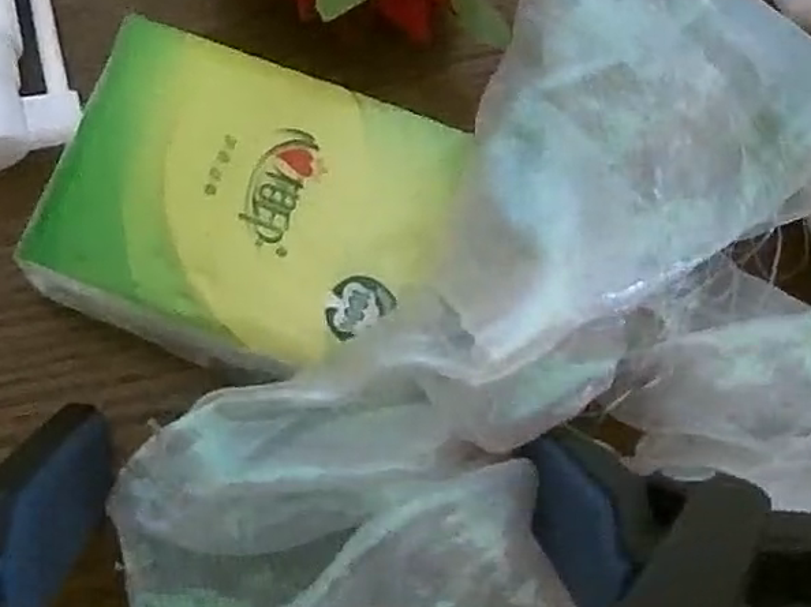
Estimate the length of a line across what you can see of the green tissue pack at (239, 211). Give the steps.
Physical span: about 5.1 cm
Opposite edges: (187, 357), (290, 70)
Span in the image = sqrt((290 - 187)^2 + (357 - 70)^2) = 305 px
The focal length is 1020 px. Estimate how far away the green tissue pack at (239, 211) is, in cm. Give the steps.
Depth = focal length * physical span / span in the image = 1020 * 5.1 / 305 = 17.1 cm
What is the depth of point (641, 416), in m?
0.148
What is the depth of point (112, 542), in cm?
16.0
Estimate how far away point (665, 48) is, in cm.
15.4
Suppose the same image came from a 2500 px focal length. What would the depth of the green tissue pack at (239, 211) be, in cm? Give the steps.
Depth = focal length * physical span / span in the image = 2500 * 5.1 / 305 = 41.8 cm
